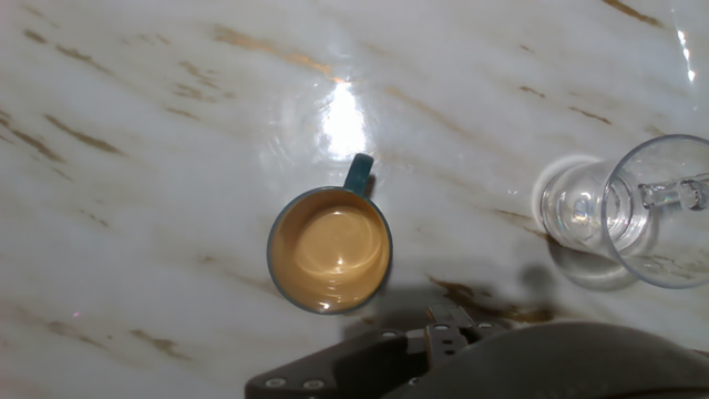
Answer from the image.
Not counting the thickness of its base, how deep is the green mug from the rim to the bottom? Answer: Around 10.3 centimeters.
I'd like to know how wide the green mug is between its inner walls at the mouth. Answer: Around 7.7 centimeters.
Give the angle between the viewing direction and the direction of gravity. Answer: Around 1°.
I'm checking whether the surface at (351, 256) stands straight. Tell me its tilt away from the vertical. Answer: Around 88°.
